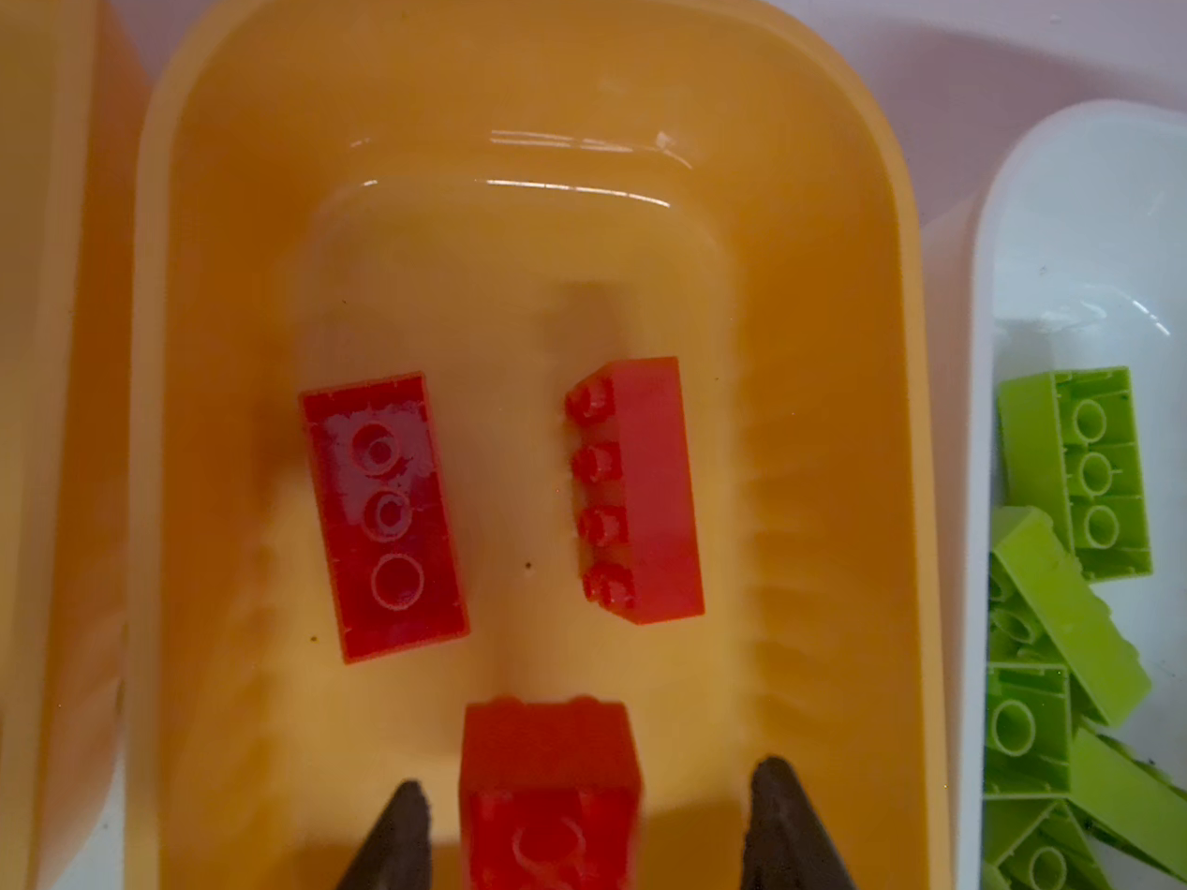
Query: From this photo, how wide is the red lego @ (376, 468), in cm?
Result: 3.0 centimetres.
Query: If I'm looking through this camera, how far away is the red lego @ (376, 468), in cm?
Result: 15.8 centimetres.
